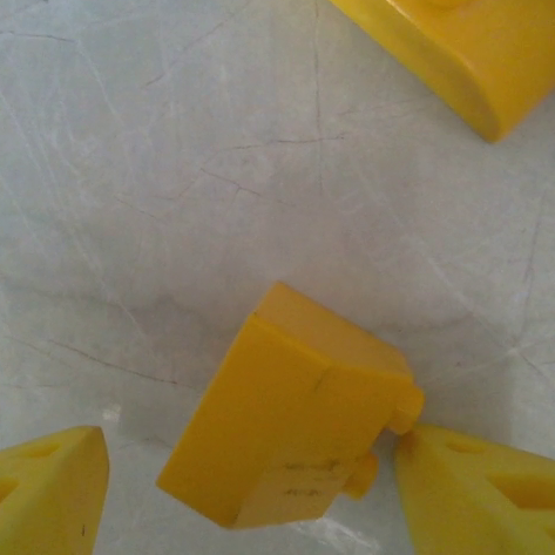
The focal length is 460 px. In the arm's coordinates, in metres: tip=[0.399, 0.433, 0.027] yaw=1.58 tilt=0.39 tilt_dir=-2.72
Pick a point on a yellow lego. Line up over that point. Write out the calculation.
Yellow lego: at (289, 426)
Where the gripper would land: (249, 448)
Gap right in the image ≈ 0.009 m
Gap up in the image ≈ 0.016 m
Image right, in the arm's axes = (cos(yaw), sin(yaw)) = (cos(1.58), sin(1.58)) = (-0.009, 1.000)
Image up, in the arm's axes = (-sin(yaw), cos(yaw)) = (-1.000, -0.009)
Move = gap right × image right + gap up × image up = 0.009 × (-0.009, 1.000) + 0.016 × (-1.000, -0.009) = (-0.016, 0.009) m
Target = tip + move = (0.399, 0.433) + (-0.016, 0.009) = (0.383, 0.442) m
Distance to move = √((-0.016)² + 0.009²) = 0.018 m
Lined up before moving (within 0.02 m)? 0.018 < 0.02, so yes
